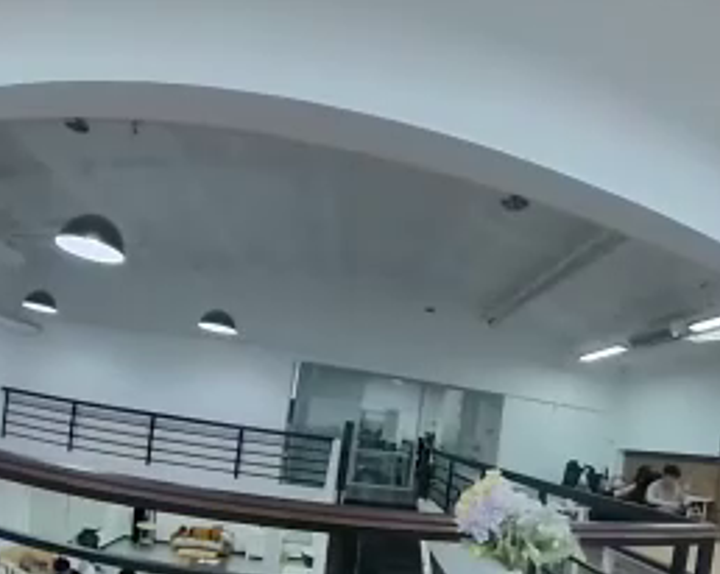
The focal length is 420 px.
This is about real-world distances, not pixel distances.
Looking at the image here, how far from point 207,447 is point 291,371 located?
68.80 inches

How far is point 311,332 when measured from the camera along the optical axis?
6.565 meters

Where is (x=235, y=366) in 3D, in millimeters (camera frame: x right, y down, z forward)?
(-1936, 1153, 6703)

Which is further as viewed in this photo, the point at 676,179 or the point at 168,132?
the point at 168,132

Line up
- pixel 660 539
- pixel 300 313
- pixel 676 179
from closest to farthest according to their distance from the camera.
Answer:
pixel 660 539
pixel 676 179
pixel 300 313

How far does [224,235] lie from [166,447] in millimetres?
3263

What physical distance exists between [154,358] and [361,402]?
3286mm

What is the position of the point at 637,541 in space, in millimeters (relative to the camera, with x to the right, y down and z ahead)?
(890, 828, 1008)

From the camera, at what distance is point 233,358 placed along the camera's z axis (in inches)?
265.07

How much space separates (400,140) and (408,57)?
1.054 ft

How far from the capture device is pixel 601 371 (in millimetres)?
5781

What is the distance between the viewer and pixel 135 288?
6.742m

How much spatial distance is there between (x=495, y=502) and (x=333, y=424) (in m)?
6.197

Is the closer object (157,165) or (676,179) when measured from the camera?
(676,179)

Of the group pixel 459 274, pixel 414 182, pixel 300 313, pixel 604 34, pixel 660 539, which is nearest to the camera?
pixel 660 539

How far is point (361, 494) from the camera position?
624.2cm

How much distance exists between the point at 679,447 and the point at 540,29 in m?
5.734

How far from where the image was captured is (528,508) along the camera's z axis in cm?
66.5

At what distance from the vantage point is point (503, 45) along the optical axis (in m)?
1.554

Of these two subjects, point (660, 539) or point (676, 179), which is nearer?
point (660, 539)

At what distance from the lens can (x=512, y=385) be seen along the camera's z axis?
620.9 centimetres

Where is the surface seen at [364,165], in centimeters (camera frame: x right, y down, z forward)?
(1.4, -112.4, 412.2)

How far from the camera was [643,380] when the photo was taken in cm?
552.6
